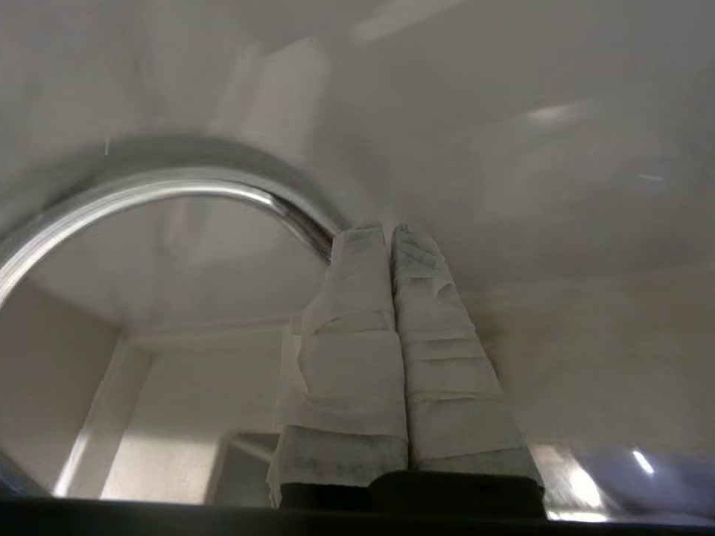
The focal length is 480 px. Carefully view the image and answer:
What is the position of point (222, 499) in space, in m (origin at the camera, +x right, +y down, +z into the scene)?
(-0.121, 0.208, 0.421)

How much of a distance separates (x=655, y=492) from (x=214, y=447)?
354mm

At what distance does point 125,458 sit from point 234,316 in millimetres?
203

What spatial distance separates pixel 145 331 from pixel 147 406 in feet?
0.274

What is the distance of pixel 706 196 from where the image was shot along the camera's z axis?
23.4 centimetres

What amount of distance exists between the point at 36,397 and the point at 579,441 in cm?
48.1

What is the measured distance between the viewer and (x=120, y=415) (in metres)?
0.515

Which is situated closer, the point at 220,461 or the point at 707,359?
the point at 707,359

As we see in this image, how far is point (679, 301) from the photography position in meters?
0.292

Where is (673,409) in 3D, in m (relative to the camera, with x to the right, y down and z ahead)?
(0.190, 0.086, 0.293)

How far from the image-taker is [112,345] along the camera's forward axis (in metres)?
0.528

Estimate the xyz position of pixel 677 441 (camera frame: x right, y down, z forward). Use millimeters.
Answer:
(187, 102, 285)

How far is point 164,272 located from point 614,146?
1.184 ft

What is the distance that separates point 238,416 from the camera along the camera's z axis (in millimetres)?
455

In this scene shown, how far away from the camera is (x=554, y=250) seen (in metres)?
0.283

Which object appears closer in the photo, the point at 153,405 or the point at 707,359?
the point at 707,359

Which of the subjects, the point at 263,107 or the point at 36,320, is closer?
the point at 263,107

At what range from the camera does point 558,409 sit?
1.062ft

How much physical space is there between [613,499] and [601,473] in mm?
15

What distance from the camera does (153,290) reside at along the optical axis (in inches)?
18.03

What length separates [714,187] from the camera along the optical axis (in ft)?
0.756
